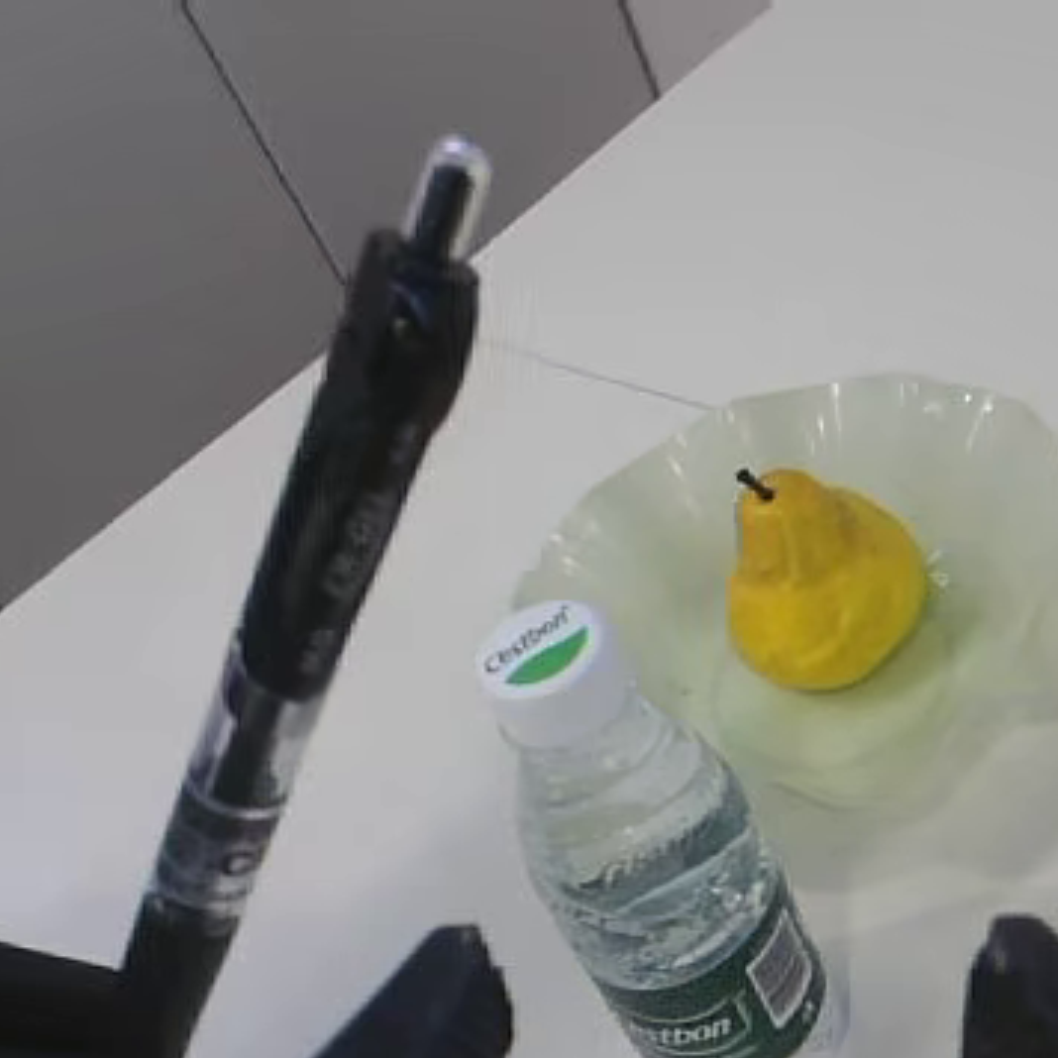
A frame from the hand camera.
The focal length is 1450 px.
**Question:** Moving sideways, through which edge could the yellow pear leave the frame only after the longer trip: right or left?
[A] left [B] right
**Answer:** A

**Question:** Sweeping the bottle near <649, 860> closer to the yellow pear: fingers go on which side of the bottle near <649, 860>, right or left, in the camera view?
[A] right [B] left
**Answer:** B

